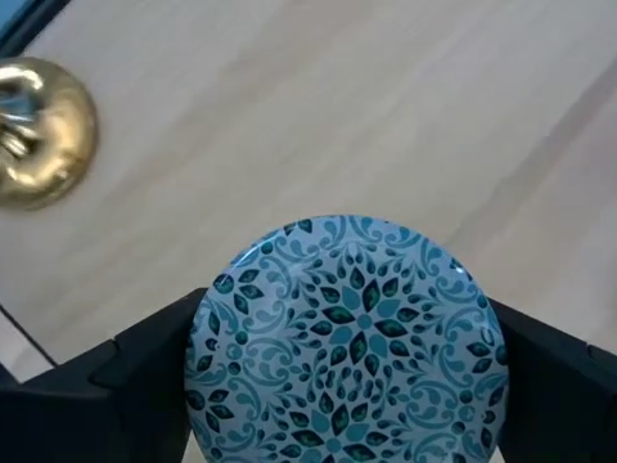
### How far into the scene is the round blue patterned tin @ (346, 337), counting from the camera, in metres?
Close to 0.08 metres.

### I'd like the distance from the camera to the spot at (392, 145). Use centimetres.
About 17 centimetres.

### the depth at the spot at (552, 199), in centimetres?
About 31 centimetres.

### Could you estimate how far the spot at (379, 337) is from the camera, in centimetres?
8 centimetres, roughly.

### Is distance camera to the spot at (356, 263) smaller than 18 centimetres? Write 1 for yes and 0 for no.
1

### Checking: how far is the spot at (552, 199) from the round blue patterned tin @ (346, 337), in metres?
roughly 0.29 metres

